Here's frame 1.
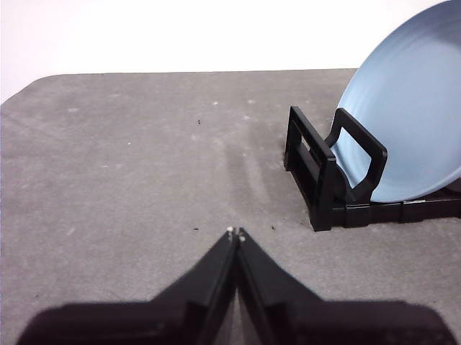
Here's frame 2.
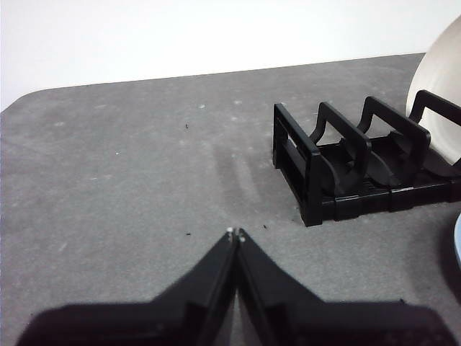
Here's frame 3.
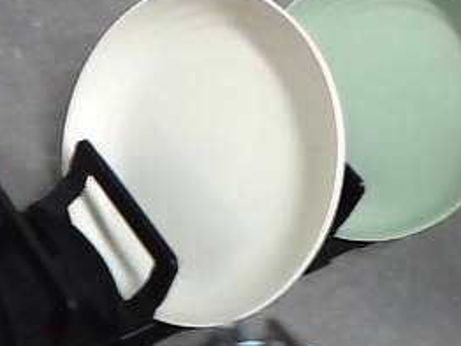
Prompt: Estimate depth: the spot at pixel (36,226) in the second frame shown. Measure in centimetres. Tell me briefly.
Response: Its depth is about 32.5 centimeters.

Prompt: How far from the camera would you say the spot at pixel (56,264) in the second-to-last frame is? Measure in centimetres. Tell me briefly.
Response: It's about 28.3 centimeters away.

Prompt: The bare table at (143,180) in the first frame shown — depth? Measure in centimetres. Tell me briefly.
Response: 37.2 centimeters or so.

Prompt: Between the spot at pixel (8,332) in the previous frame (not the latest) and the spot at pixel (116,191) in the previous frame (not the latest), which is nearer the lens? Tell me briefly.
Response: The spot at pixel (8,332) in the previous frame (not the latest) sits closer.

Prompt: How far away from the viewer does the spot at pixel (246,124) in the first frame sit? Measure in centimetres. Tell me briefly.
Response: Maybe 50.9 centimeters.

